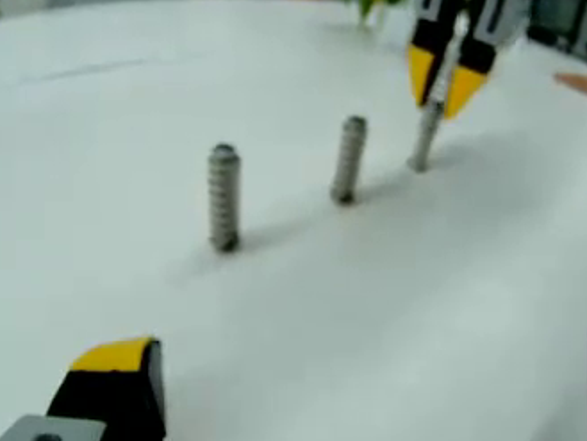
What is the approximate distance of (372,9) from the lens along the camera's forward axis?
0.653 meters

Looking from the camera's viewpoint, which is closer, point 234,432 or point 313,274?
point 234,432

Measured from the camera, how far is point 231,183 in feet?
0.572

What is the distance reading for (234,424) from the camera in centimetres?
12.9

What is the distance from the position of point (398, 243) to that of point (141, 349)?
0.160 metres

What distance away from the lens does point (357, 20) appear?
87.2 centimetres

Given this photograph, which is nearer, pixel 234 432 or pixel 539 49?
pixel 234 432

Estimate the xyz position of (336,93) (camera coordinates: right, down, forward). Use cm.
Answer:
(4.6, -14.1, 40.5)

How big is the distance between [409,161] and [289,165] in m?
0.098

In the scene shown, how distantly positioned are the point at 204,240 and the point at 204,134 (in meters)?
0.123

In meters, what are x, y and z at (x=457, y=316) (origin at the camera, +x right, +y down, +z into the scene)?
(0.080, 0.051, 0.175)

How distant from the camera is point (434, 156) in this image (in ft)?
1.020

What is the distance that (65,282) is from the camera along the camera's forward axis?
0.548ft

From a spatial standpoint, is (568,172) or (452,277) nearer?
(452,277)

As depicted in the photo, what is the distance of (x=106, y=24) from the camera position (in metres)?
0.607

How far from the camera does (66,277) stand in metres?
0.170

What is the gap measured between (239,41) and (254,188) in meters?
0.395

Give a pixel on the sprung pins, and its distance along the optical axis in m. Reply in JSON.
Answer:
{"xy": [225, 195], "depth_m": 0.178}
